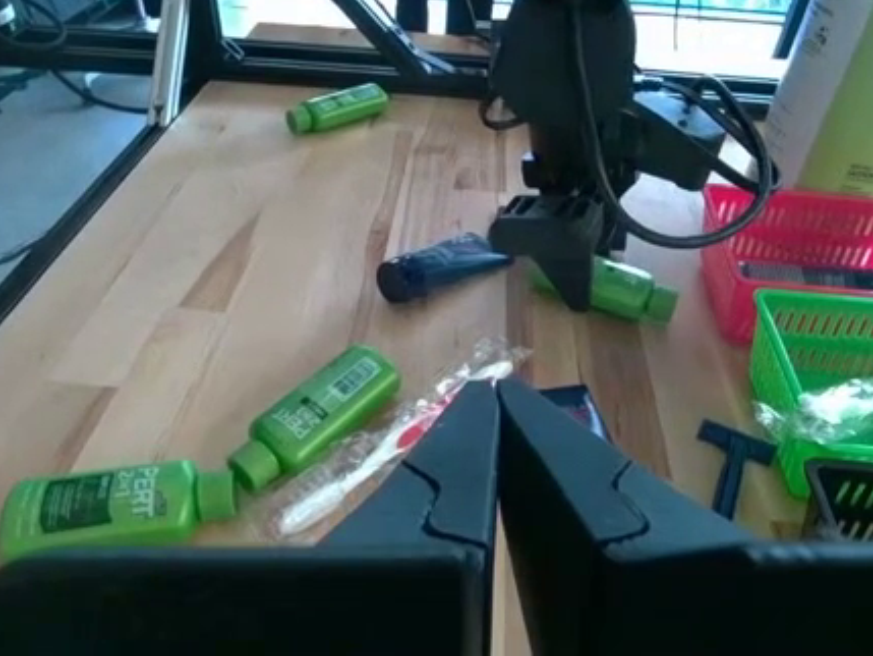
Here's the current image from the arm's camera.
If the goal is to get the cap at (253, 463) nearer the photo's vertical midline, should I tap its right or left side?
left
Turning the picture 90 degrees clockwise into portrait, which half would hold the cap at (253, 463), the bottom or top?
top
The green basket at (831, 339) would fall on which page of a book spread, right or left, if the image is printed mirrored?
left
